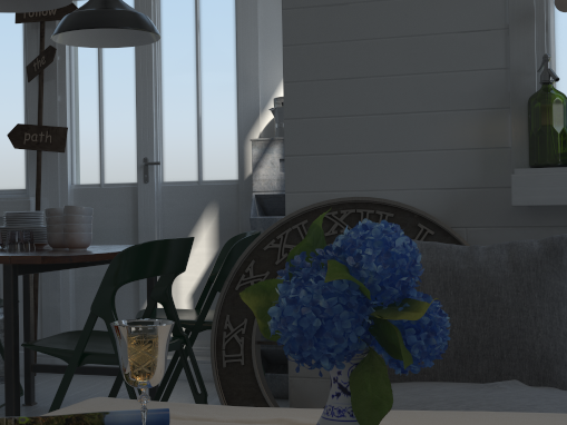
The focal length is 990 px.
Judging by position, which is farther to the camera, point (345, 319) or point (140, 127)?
point (140, 127)

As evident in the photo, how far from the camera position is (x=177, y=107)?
6.66 metres

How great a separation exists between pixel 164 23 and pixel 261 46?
0.73m

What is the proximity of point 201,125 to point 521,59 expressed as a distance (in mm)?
3180

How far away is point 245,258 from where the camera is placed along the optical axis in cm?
396

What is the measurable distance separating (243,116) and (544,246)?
11.4ft

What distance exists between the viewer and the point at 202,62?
6.62 metres

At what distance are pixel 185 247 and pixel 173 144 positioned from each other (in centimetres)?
287

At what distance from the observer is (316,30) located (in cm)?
397

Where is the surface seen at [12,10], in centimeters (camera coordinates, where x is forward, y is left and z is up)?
(493, 138, 104)

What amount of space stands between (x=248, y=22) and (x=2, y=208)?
2128mm

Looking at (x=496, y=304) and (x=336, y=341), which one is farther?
(x=496, y=304)

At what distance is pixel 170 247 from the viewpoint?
3737mm

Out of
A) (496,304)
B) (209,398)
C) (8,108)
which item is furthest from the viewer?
(8,108)

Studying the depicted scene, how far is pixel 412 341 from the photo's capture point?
119 cm

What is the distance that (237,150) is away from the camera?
21.5ft

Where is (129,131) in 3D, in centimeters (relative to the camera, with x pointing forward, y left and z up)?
(674, 106, 56)

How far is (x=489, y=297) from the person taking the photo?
3.18 metres

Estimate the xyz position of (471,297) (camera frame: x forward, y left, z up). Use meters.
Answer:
(3.20, -0.59, -0.27)

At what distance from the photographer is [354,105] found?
3.93 meters

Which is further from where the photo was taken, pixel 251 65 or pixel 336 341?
pixel 251 65

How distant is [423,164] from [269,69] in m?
2.75

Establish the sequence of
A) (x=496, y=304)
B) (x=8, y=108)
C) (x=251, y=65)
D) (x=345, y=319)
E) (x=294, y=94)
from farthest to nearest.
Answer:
(x=8, y=108) > (x=251, y=65) > (x=294, y=94) > (x=496, y=304) > (x=345, y=319)
